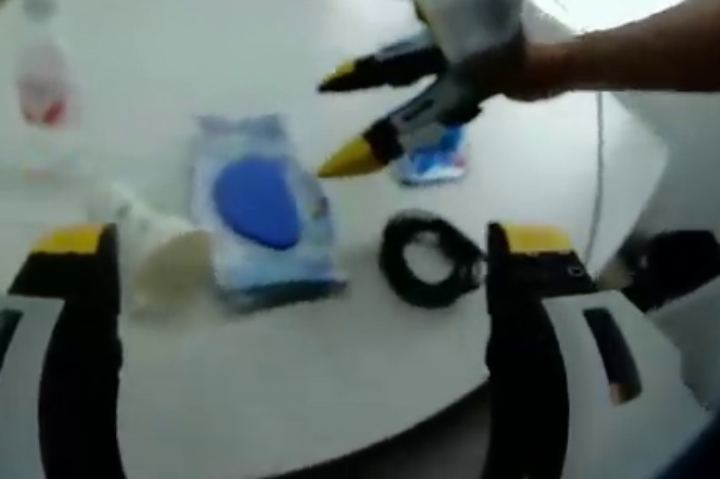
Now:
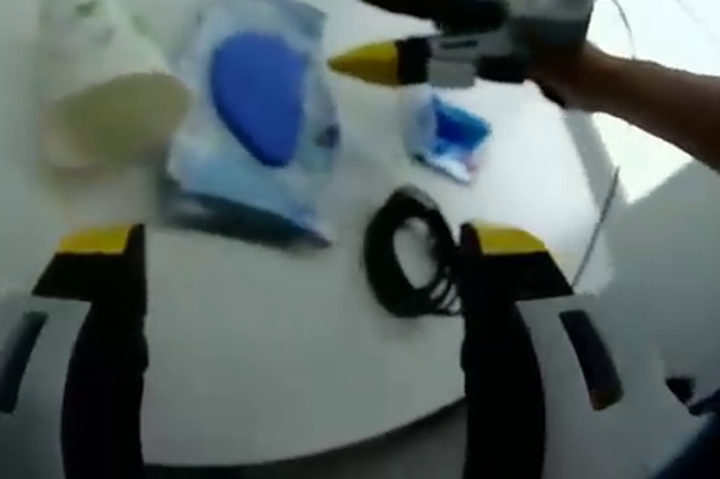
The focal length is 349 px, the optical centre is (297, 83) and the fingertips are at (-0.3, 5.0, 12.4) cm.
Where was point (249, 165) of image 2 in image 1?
[269, 256]
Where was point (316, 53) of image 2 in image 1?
[290, 150]
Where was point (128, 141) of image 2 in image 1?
[185, 278]
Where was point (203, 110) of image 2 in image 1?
[224, 234]
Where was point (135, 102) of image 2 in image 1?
[178, 255]
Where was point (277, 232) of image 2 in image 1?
[309, 290]
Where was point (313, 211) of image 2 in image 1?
[329, 265]
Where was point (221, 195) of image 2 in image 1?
[258, 283]
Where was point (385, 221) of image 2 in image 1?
[391, 244]
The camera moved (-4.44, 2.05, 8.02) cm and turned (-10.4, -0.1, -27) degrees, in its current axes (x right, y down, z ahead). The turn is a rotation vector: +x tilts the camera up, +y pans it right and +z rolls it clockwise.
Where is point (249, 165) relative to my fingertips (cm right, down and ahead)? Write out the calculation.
In image 1: (269, 256)
Lens distortion: too large to triangulate
Depth by eye ≈ 19.5 cm
Right of the camera ≈ -2.7 cm
Down from the camera ≈ 4.8 cm
From the fingertips = (right, down, depth) - fingertips = (-2.7, 4.8, 19.5) - (-0.3, 5.0, 12.4) = (-2.4, -0.2, 7.1) cm
Between the fingers? no
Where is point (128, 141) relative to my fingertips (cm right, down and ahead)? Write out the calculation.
In image 1: (185, 278)
Lens distortion: too large to triangulate
Depth by eye ≈ 15.1 cm
Right of the camera ≈ -8.1 cm
Down from the camera ≈ 2.8 cm
From the fingertips = (right, down, depth) - fingertips = (-8.1, 2.8, 15.1) - (-0.3, 5.0, 12.4) = (-7.8, -2.2, 2.7) cm
Between the fingers? no
